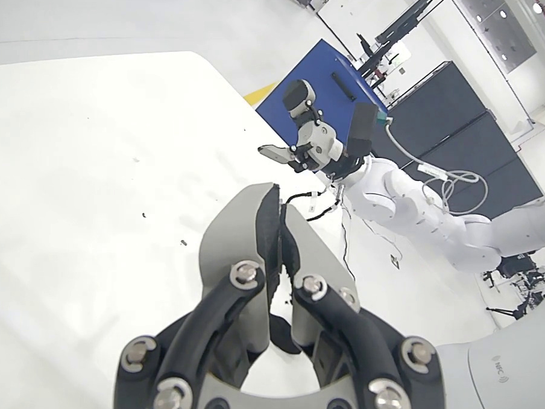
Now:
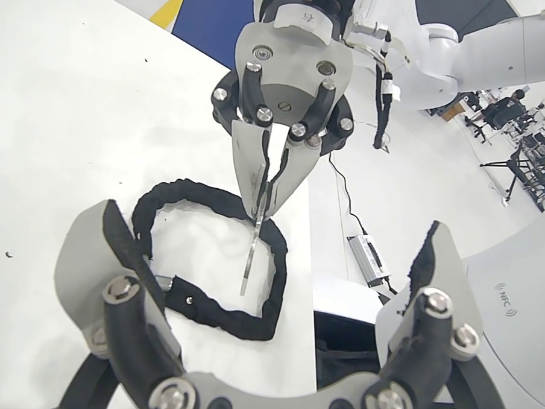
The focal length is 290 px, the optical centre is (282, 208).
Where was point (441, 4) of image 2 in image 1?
[464, 155]
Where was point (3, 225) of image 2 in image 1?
[143, 196]
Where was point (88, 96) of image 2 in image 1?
[207, 138]
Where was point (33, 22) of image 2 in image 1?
[183, 80]
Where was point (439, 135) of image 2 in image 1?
[449, 269]
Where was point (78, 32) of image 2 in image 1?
[207, 97]
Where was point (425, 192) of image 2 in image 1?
[429, 317]
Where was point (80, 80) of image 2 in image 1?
[204, 127]
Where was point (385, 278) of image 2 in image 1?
hidden
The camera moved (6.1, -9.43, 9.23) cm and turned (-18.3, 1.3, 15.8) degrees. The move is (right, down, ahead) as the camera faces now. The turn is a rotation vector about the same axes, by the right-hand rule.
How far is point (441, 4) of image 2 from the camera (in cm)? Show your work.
Same point in image 1: (464, 155)
Lens distortion: too large to triangulate
Depth ≈ 316.8 cm
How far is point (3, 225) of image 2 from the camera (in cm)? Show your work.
Same point in image 1: (143, 196)
Lens distortion: too large to triangulate
Depth ≈ 25.6 cm
